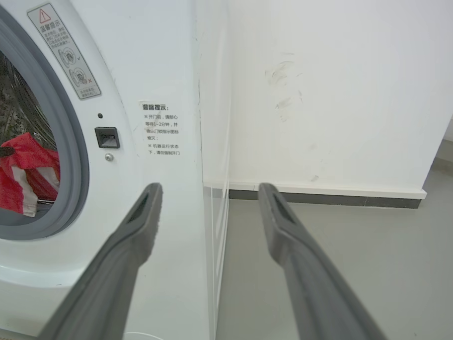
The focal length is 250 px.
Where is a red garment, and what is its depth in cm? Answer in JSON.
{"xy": [27, 172], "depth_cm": 38.5}
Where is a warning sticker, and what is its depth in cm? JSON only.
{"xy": [42, 15], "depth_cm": 20.1}
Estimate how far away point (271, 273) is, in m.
0.667
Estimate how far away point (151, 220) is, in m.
0.091
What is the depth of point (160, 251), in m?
0.296
